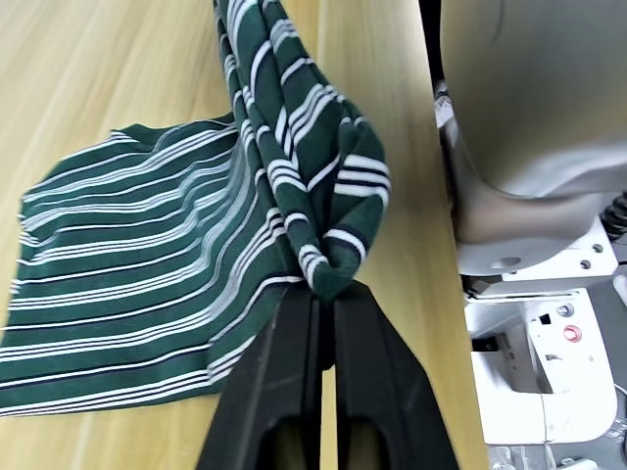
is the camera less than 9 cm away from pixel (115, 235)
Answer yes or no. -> No
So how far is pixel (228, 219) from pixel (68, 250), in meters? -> 0.121 m
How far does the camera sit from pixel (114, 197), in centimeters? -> 22.4 cm
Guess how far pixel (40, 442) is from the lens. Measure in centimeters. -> 18.5 cm
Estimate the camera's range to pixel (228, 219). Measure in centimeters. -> 18.8 cm
